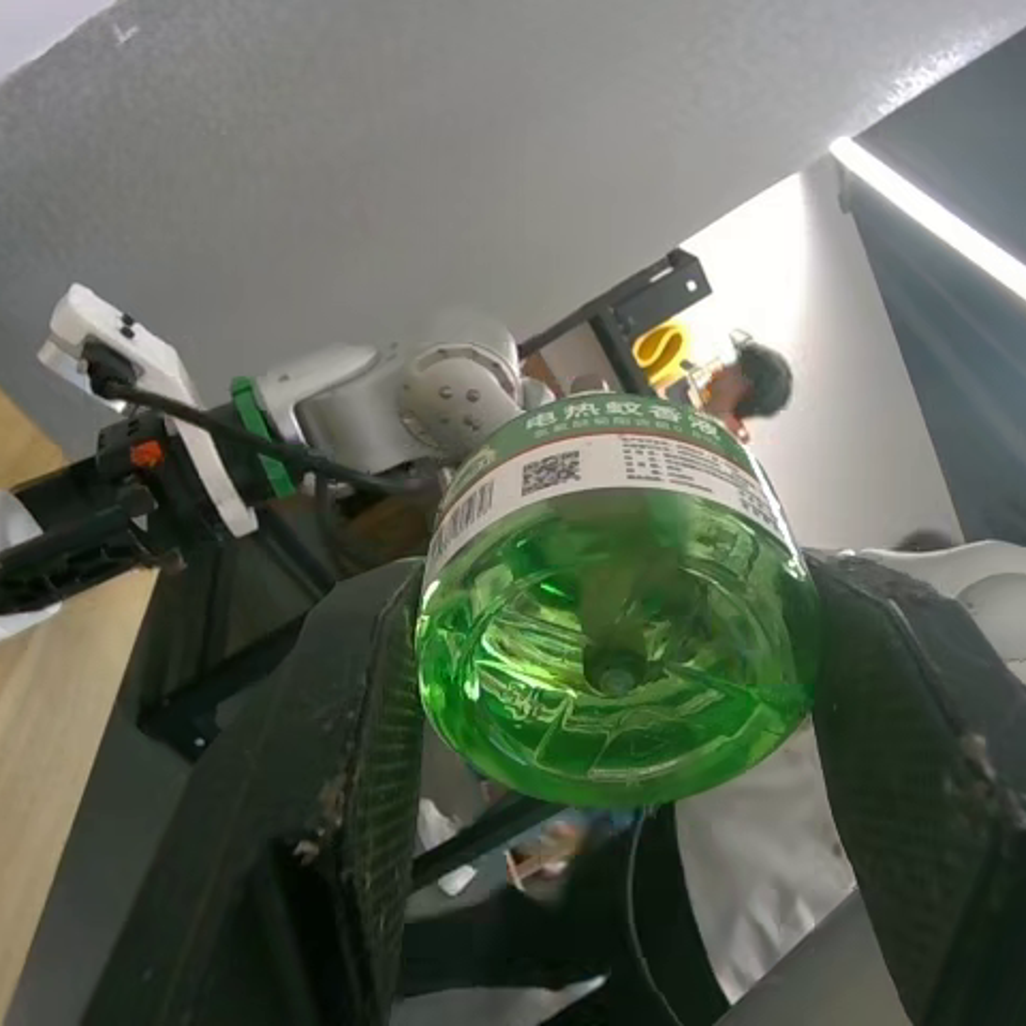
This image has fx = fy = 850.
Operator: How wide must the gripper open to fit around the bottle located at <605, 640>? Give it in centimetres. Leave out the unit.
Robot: 4.0
